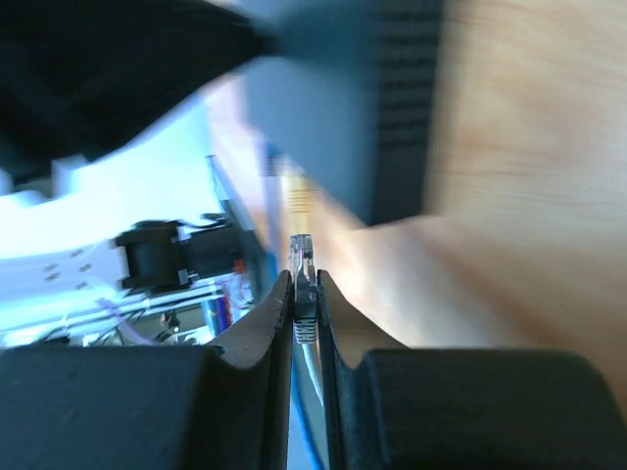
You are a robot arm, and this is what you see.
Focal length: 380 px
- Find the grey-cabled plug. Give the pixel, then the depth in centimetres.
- [305, 294], 13.0 centimeters
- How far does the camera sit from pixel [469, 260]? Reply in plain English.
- Along the camera's viewing axis, pixel [469, 260] is 11.2 centimeters out.
